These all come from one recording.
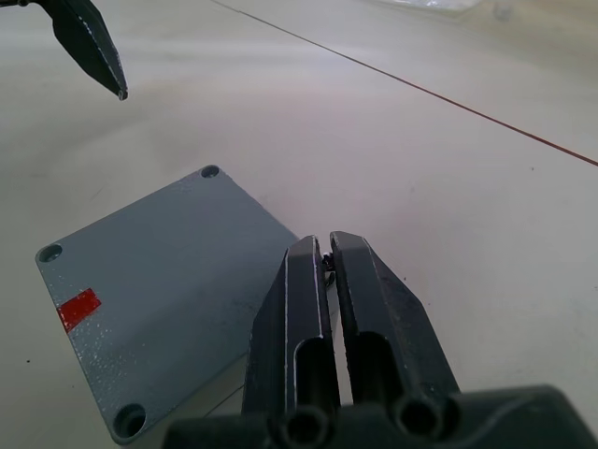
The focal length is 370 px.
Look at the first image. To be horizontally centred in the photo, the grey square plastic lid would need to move right.
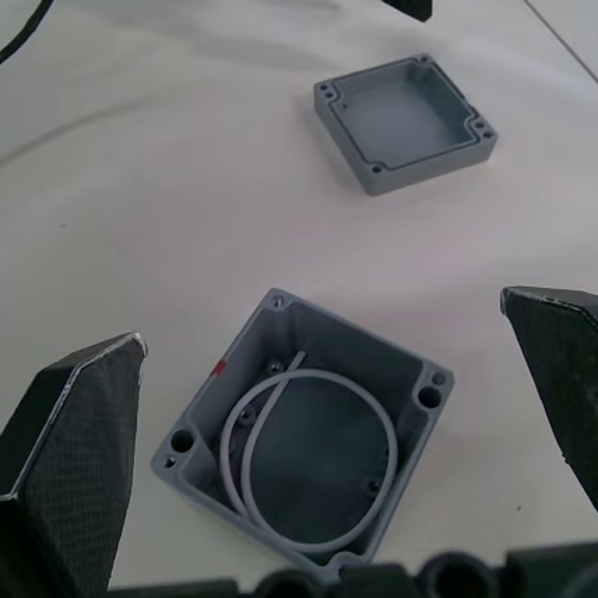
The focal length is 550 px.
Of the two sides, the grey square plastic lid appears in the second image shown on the right.
